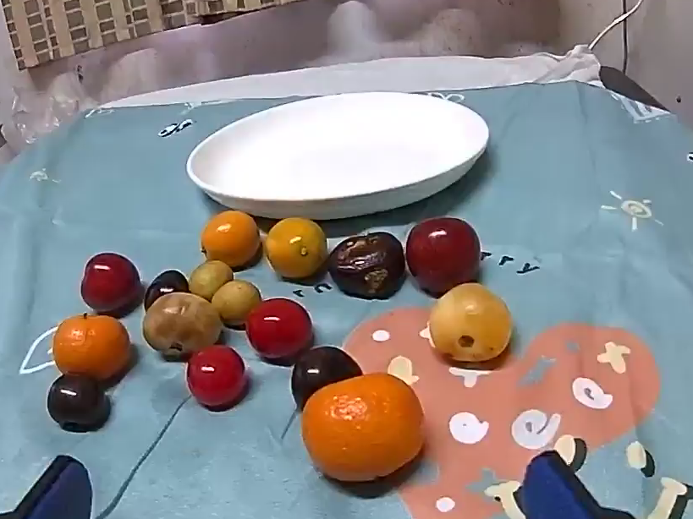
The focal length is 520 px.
Tearing strips off a print of this image starting at its top, which of the small dark fruit located at 365,267 or the orange fruit located at 365,423 is torn away first? the small dark fruit
With a depth crop keeping only points farther than some threshold, which of the orange fruit located at 365,423 or the small dark fruit located at 365,267 could be kept while the other is removed? the small dark fruit
